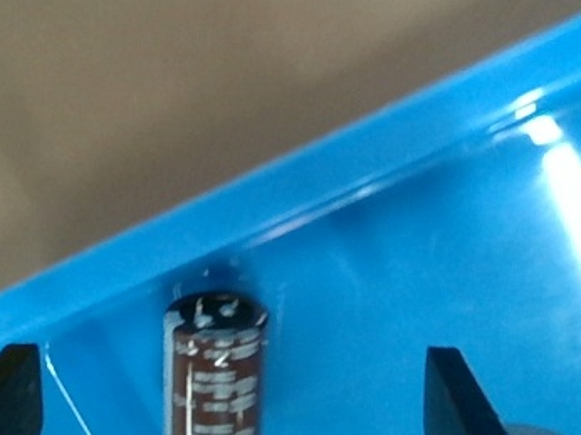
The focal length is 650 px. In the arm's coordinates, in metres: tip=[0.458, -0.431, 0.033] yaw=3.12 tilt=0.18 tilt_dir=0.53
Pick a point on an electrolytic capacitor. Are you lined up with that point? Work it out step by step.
Electrolytic capacitor: pixel (219, 383)
Spot straight below the gripper: (246, 348)
Gap right in the picture ≈ -0.008 m
Gap up in the picture ≈ -0.010 m
Picture right, in the arm's axes = (cos(yaw), sin(yaw)) = (cos(3.12), sin(3.12)) = (-1.000, 0.022)
Picture up, in the arm's axes = (-sin(yaw), cos(yaw)) = (-0.022, -1.000)
Move = gap right * picture right + gap up * picture up = -0.008 * (-1.000, 0.022) + (-0.010) * (-0.022, -1.000) = (0.008, 0.010) m
Goal = tip + move = (0.458, -0.431) + (0.008, 0.010) = (0.466, -0.421) m
Distance to move = sqrt(0.008^2 + 0.010^2) = 0.013 m
Lined up (within 0.02 m)? 0.013 < 0.02, so yes
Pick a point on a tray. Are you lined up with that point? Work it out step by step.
Tray: pixel (439, 281)
Spot straight below the gripper: (246, 348)
Gap right in the picture ≈ 0.054 m
Gap up in the picture ≈ 0.014 m
Picture right, in the arm's axes = (cos(yaw), sin(yaw)) = (cos(3.12), sin(3.12)) = (-1.000, 0.022)
Picture up, in the arm's axes = (-sin(yaw), cos(yaw)) = (-0.022, -1.000)
Move = gap right * picture right + gap up * picture up = 0.054 * (-1.000, 0.022) + 0.014 * (-0.022, -1.000) = (-0.054, -0.013) m
Goal = tip + move = (0.458, -0.431) + (-0.054, -0.013) = (0.404, -0.444) m
Distance to move = sqrt((-0.054)^2 + (-0.013)^2) = 0.056 m
Lined up (within 0.02 m)? 0.056 >= 0.02, so no
